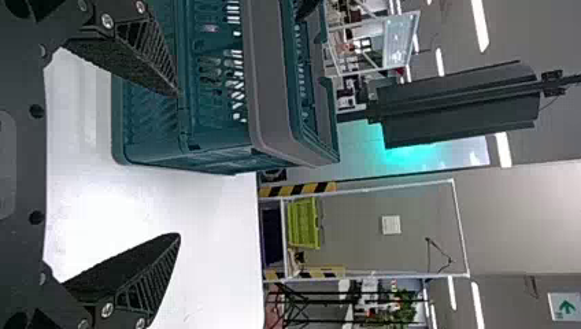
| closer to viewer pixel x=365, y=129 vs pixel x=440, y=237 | pixel x=440, y=237 |
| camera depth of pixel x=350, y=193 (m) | 2.3 |
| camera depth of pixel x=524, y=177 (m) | 1.9 |
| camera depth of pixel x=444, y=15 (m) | 5.5 |
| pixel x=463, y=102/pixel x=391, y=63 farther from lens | pixel x=391, y=63 |
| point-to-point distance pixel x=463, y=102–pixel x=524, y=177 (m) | 1.0 |
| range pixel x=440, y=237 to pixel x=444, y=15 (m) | 5.1 |
